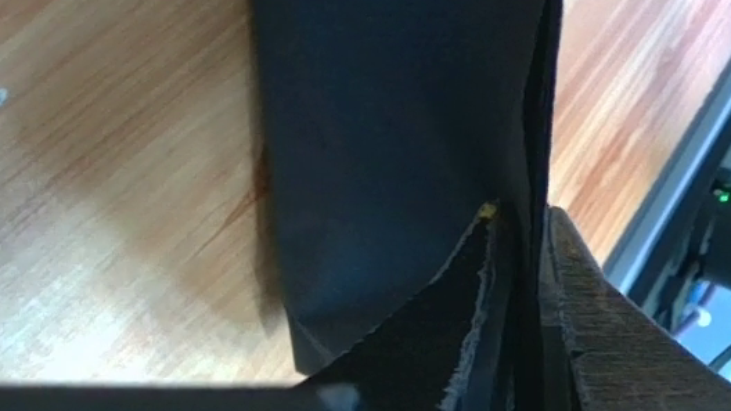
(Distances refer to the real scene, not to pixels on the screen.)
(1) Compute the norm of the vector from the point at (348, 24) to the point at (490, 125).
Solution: 3.0 cm.
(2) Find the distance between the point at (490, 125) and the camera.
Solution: 13.3 cm.
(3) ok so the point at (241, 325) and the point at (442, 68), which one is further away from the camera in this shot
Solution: The point at (241, 325).
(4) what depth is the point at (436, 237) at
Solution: 15.5 cm.
